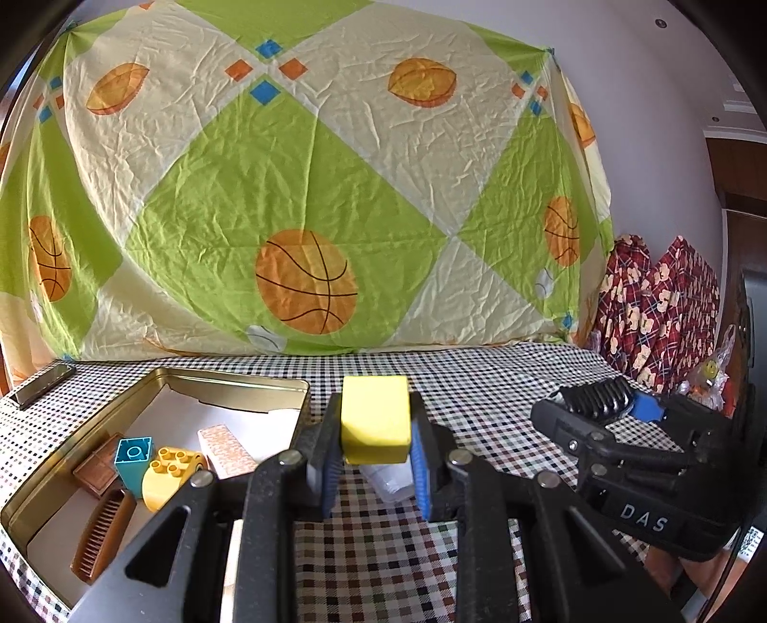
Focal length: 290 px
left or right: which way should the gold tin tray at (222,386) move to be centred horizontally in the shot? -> right
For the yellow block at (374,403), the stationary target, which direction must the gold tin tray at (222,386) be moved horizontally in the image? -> right
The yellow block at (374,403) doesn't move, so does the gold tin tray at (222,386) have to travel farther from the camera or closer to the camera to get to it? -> closer
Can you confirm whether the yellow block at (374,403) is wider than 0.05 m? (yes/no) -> no
